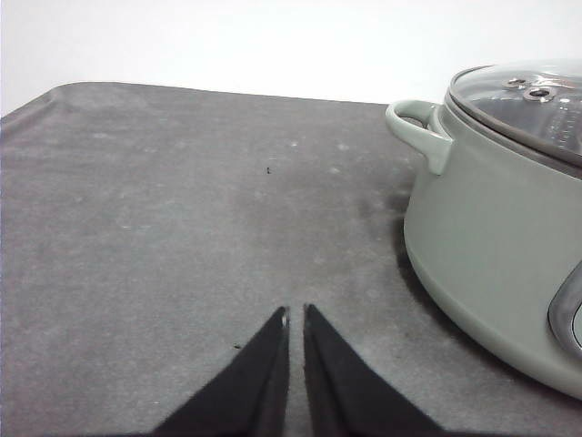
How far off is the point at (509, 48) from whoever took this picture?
0.684 meters or so.

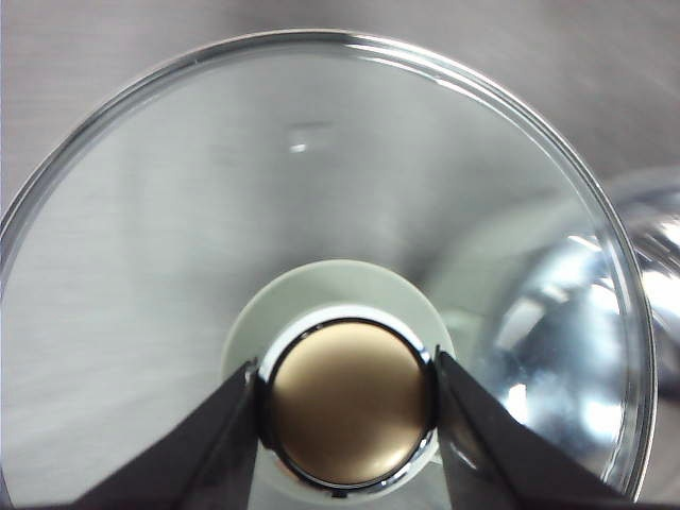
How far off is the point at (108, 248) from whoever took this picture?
0.339 meters or so.

